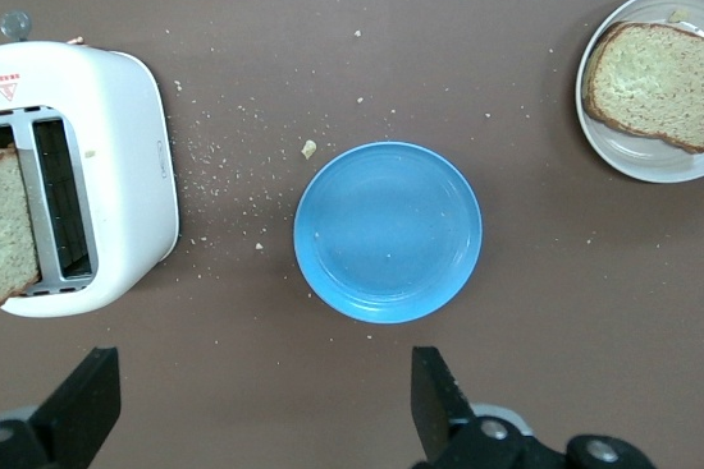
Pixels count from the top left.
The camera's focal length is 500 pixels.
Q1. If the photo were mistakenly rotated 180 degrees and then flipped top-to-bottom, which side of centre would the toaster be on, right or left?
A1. right

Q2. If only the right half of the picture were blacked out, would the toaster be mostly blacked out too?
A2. no

